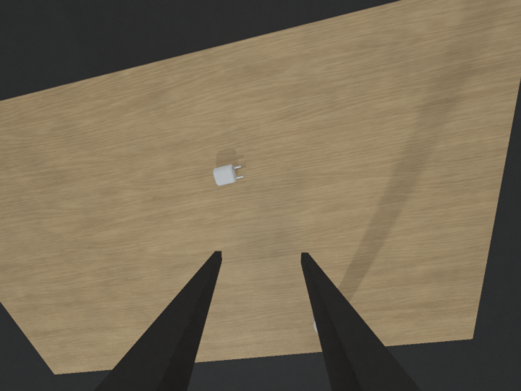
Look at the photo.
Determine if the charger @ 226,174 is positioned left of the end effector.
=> yes
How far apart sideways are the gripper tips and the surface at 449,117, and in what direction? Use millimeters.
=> 321 mm right
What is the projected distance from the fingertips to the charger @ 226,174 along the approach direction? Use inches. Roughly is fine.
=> roughly 8 in
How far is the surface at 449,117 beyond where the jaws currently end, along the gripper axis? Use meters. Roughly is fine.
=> roughly 0.23 m
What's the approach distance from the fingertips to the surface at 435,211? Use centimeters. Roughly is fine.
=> roughly 23 cm
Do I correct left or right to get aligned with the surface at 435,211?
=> right
